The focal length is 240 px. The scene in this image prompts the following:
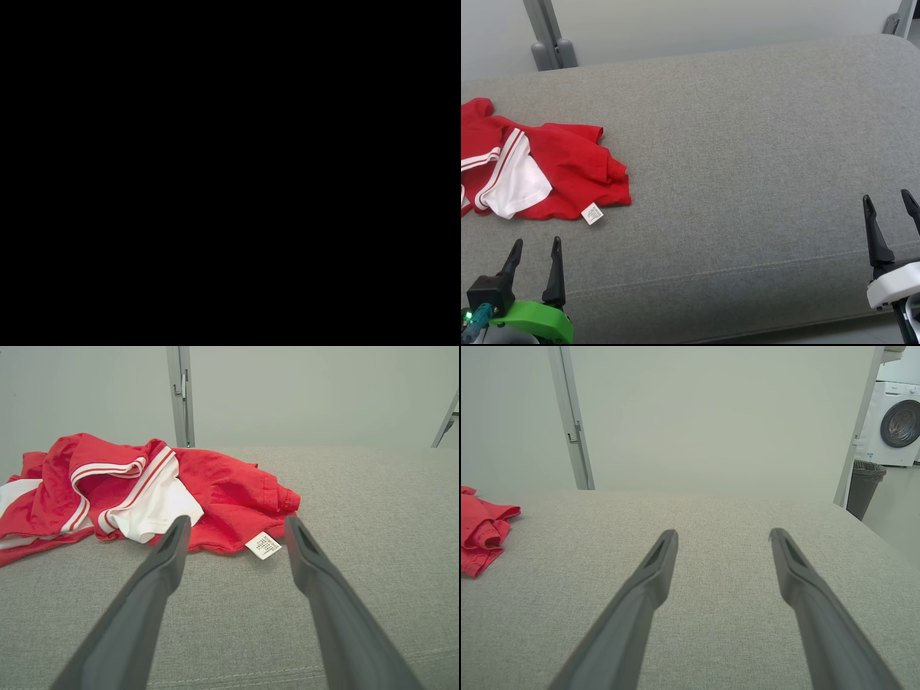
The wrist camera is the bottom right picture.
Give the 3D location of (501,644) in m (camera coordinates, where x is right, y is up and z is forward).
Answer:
(-0.193, -0.131, 0.255)

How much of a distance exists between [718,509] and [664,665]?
0.306 metres

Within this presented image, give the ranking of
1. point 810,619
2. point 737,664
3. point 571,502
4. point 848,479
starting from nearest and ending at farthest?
1. point 810,619
2. point 737,664
3. point 571,502
4. point 848,479

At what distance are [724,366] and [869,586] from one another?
0.696m

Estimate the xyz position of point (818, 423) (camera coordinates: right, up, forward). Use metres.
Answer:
(0.421, 0.310, 0.735)

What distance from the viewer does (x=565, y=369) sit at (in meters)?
0.768

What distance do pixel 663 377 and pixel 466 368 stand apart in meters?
0.649

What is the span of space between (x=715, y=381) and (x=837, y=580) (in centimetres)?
66.8

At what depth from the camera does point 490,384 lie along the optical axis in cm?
80.6

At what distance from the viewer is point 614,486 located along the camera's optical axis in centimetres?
92.5

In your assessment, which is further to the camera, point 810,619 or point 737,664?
point 737,664

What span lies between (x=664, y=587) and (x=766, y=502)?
19.05 inches

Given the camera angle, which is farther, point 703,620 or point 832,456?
point 832,456

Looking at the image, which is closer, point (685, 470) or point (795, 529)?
point (795, 529)

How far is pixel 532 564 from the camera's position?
0.334 meters

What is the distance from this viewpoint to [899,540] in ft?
3.933

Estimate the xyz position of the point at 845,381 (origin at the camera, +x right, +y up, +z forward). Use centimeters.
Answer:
(47.5, 42.2, 67.1)

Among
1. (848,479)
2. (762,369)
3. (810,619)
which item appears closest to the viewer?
(810,619)

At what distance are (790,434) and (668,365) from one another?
44.3 centimetres

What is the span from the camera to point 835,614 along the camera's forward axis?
0.062m

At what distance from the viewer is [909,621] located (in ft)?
0.815

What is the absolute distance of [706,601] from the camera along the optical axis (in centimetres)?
28.0

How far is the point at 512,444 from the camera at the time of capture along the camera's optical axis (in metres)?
0.889
